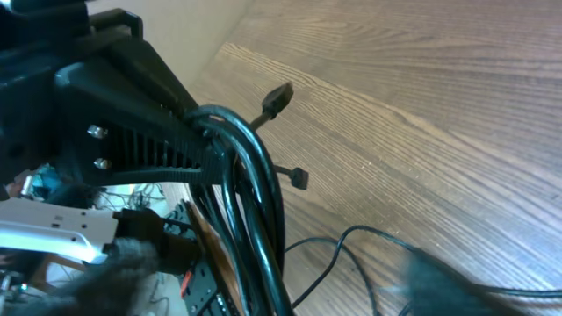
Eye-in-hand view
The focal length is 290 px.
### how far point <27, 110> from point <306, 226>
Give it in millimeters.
Approximately 347 mm

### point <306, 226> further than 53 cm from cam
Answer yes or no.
No

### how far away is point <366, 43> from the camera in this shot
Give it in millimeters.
Approximately 491 mm

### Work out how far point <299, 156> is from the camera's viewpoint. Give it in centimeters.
Approximately 47.3 cm

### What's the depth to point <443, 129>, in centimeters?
Approximately 33.9 cm

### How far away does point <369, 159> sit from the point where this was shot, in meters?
Approximately 0.387 m

